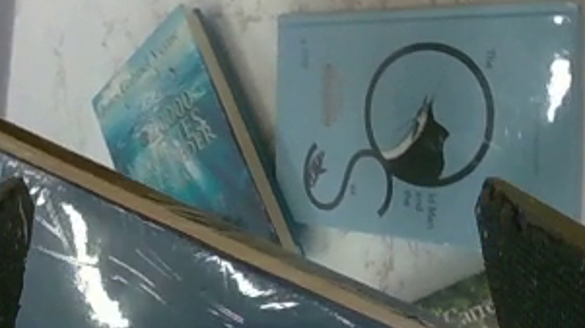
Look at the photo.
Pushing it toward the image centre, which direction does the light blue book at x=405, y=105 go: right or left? Left
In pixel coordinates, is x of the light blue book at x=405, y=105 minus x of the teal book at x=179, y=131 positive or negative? Positive
